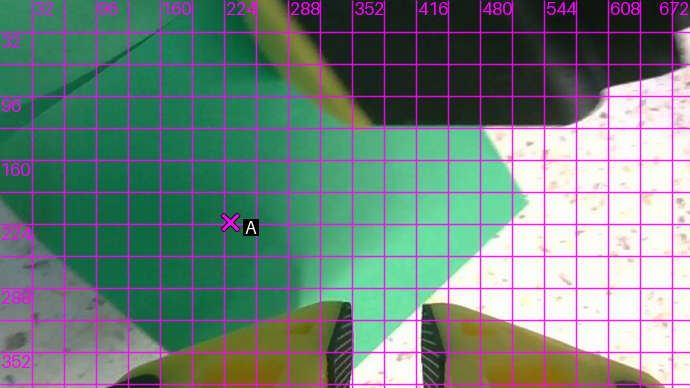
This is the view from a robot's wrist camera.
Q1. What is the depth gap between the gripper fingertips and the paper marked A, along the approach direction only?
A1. 0.9 inches

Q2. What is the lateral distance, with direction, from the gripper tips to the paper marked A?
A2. 1.4 inches left

